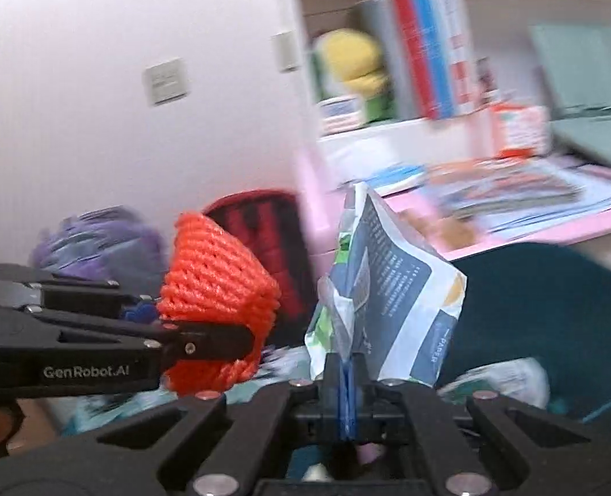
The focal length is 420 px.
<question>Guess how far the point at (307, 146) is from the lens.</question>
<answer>Around 0.846 metres.</answer>
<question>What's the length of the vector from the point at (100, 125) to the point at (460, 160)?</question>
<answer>Around 0.803 metres.</answer>
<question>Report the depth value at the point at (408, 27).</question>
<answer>Around 0.671 metres.</answer>
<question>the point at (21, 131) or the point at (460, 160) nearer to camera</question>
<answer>The point at (460, 160).</answer>
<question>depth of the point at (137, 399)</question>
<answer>Around 0.913 metres.</answer>
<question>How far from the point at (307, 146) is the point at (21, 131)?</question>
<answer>Around 0.745 metres.</answer>
